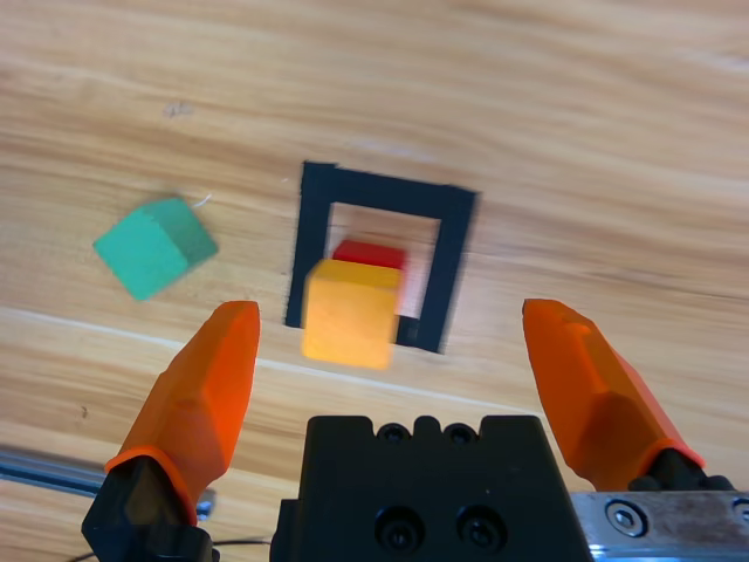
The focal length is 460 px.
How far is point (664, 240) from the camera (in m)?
0.260
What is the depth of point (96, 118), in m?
0.266
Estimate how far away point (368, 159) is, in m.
0.261
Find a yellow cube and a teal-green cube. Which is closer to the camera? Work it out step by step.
Yellow cube: pixel (349, 322), depth ~ 20.4 cm
Teal-green cube: pixel (159, 240), depth ~ 24.2 cm
Compare the depths: 20.4 < 24.2
Closer: yellow cube
